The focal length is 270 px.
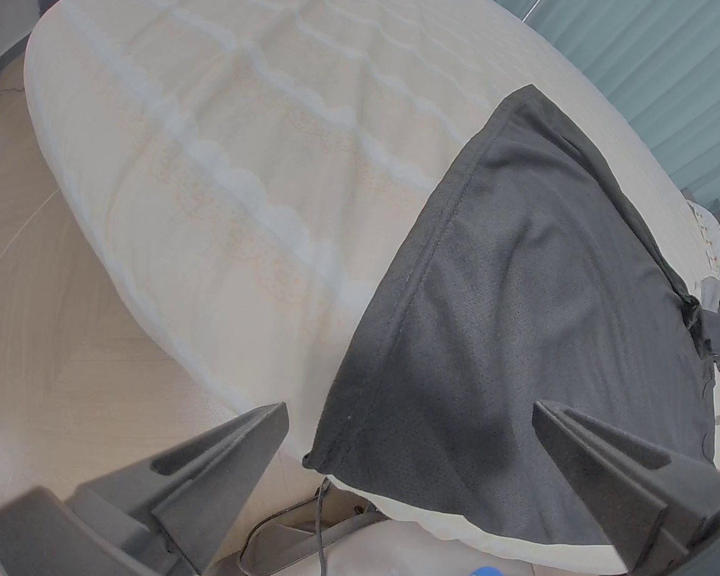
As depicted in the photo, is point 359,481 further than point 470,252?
No

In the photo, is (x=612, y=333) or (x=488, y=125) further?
(x=488, y=125)

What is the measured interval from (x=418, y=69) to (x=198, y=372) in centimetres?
28.5

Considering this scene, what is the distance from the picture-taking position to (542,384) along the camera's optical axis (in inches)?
4.78

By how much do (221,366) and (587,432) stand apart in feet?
0.44

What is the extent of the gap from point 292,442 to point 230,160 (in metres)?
0.14

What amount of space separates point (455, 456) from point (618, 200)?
0.35 meters

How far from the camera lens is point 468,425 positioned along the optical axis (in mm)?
109

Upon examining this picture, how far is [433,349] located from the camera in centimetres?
11.5

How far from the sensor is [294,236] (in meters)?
0.12

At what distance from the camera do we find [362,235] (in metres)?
0.13

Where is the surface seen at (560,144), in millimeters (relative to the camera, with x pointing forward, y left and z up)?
(218, -214, 159)

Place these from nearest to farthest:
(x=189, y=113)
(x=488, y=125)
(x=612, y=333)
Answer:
(x=189, y=113), (x=612, y=333), (x=488, y=125)

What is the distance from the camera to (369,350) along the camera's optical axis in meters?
0.11

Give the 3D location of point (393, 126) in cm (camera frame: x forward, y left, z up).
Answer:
(16.1, -2.0, 10.8)

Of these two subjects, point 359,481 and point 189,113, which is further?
point 189,113

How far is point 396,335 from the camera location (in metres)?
0.11

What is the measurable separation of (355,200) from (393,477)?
13.2 centimetres

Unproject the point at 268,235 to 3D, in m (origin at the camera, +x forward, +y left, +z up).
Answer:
(0.118, 0.042, 0.023)

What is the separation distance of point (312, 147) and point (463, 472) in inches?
7.20

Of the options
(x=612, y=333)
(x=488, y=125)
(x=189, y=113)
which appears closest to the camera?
(x=189, y=113)

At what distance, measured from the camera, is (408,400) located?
109 mm

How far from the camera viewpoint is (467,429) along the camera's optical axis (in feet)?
0.36
